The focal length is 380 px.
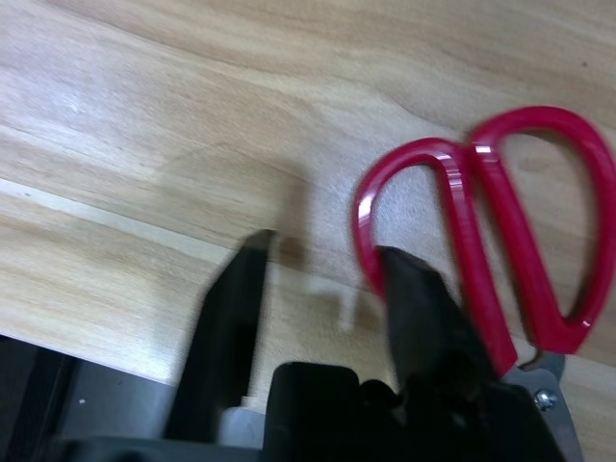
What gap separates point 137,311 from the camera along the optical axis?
13.5 cm

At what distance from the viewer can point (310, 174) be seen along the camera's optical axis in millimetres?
129

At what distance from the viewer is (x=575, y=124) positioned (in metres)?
0.118

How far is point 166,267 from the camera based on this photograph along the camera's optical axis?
0.134 m

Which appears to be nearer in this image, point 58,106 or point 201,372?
point 201,372

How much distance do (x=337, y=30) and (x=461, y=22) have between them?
4.1cm

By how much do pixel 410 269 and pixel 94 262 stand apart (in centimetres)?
10.9

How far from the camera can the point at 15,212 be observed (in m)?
0.138

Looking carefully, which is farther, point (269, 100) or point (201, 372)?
point (269, 100)

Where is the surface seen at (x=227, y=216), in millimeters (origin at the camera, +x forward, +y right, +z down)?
(131, -27, -6)

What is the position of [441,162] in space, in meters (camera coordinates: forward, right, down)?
(0.122, 0.044, -0.023)

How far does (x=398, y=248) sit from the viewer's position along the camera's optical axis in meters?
0.131

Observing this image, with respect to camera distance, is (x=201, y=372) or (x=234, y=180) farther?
(x=234, y=180)

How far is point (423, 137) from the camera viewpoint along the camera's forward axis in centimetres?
12.5

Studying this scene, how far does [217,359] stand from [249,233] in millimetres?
64

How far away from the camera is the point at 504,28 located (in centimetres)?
12.2

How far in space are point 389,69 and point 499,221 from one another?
6.2 cm
